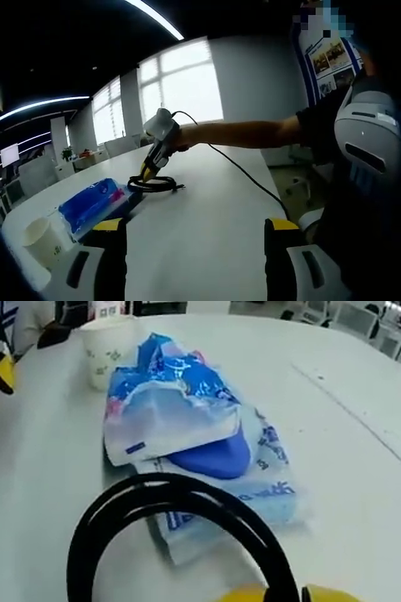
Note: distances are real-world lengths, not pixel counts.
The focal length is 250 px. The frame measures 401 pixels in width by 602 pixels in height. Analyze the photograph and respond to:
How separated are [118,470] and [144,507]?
0.278ft

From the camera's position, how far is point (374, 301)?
10.249 feet

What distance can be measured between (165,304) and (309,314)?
2.229 metres

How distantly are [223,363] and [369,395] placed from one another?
25.3 cm

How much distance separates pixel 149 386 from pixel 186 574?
113 mm

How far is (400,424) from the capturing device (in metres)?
0.283

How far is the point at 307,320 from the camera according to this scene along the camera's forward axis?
2.971 m

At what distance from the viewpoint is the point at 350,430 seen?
254mm

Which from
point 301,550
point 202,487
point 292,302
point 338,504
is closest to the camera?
point 202,487

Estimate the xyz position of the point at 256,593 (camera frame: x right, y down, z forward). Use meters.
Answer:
(0.020, 0.059, 0.090)

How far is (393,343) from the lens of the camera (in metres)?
2.449

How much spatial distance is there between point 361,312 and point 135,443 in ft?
10.233

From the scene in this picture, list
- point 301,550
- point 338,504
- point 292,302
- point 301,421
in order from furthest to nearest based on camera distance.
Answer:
point 292,302 > point 301,421 > point 338,504 > point 301,550

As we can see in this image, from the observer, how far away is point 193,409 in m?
0.161

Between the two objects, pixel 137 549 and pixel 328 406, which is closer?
pixel 137 549

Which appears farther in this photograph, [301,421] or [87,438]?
[301,421]

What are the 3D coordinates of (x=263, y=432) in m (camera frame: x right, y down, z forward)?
(0.059, -0.018, 0.227)

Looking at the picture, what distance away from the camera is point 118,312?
1.035ft

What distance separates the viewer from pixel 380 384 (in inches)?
15.98

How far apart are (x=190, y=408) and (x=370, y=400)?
33.2cm

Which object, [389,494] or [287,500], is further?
[389,494]

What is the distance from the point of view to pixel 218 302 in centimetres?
188.9

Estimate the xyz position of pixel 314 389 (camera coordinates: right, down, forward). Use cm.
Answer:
(16.2, -9.5, 32.9)
